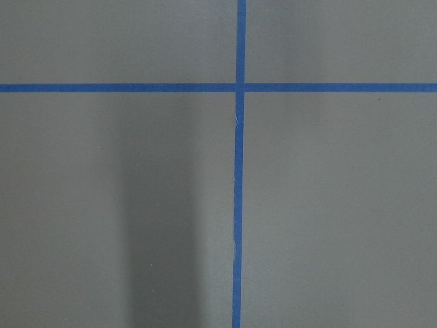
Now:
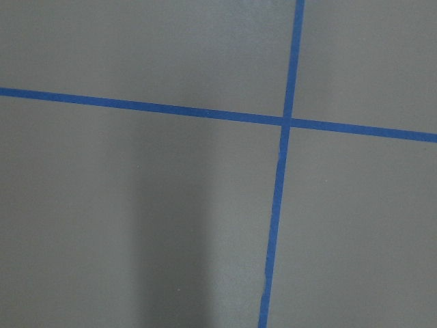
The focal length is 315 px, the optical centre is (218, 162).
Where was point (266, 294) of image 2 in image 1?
[237, 262]
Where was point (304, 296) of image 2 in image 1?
[275, 260]
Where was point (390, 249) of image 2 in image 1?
[356, 204]
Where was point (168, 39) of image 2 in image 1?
[114, 17]
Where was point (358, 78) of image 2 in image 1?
[307, 36]
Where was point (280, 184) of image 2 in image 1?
[240, 151]
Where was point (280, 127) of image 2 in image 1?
[234, 93]
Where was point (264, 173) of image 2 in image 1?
[223, 142]
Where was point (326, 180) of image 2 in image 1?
[285, 142]
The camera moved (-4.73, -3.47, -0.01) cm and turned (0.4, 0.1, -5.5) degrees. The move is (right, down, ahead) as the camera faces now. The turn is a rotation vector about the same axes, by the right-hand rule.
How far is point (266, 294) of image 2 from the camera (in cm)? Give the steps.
Same point in image 1: (237, 262)
Lens distortion: small
With the camera's turn undone = (237, 262) rotated by (-0.4, -0.1, 5.5) degrees = (227, 266)
Disparity in x = 227 - 266 = -39 px
Pixels from centre = 227 - 218 = 9 px
Depth = (focal length * move right - pixels from centre * move ahead) / disparity = (315 * (-4.73) - 9 * (-0.01)) / (-39) = (-1489.95 - (-0.09)) / (-39) = -1489.86 / (-39) = 38.2 cm
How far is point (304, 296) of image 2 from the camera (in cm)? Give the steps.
Same point in image 1: (275, 260)
Lens distortion: small
With the camera's turn undone = (275, 260) rotated by (-0.4, -0.1, 5.5) degrees = (265, 267)
Disparity in x = 265 - 304 = -39 px
Pixels from centre = 265 - 218 = 47 px
Depth = (focal length * move right - pixels from centre * move ahead) / disparity = (315 * (-4.73) - 47 * (-0.01)) / (-39) = (-1489.95 - (-0.47)) / (-39) = -1489.48 / (-39) = 38.2 cm
